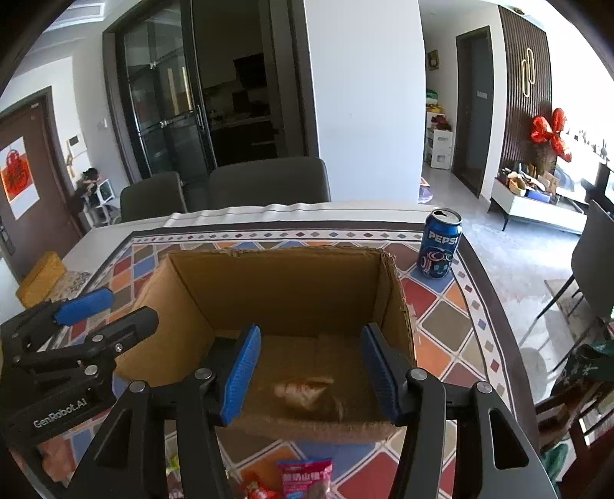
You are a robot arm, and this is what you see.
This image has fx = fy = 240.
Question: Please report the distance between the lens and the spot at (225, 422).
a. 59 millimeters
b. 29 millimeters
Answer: a. 59 millimeters

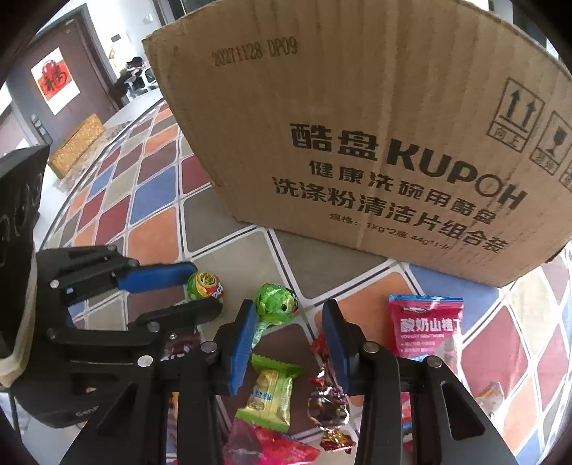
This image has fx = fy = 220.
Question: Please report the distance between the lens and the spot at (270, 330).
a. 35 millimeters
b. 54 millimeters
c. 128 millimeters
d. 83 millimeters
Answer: c. 128 millimeters

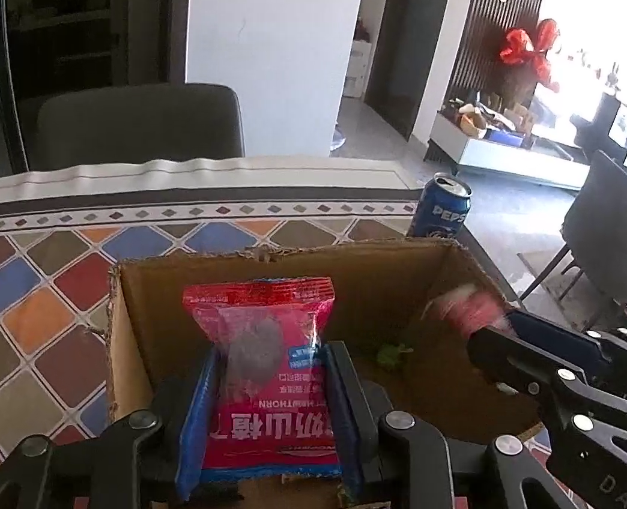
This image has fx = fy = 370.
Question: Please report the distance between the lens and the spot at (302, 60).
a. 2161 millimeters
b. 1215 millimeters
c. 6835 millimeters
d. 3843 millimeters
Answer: b. 1215 millimeters

